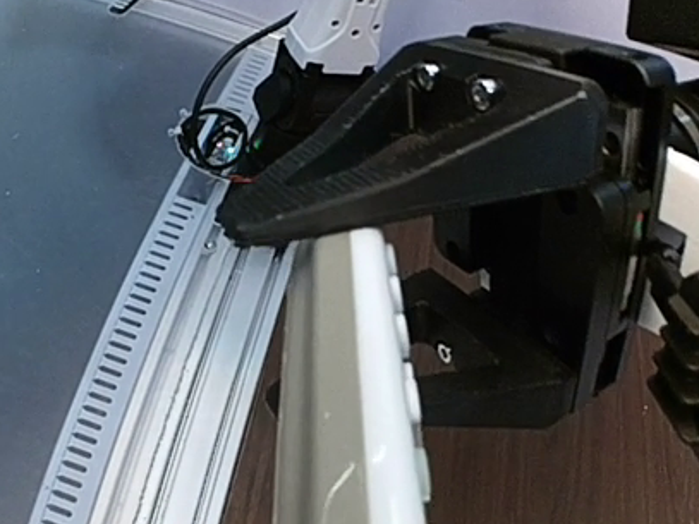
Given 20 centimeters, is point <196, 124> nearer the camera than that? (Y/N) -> N
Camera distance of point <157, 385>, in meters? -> 0.411
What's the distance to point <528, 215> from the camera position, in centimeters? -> 15.4
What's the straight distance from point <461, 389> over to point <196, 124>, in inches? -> 18.6
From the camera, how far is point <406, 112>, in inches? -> 5.6
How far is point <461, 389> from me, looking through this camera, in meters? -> 0.148
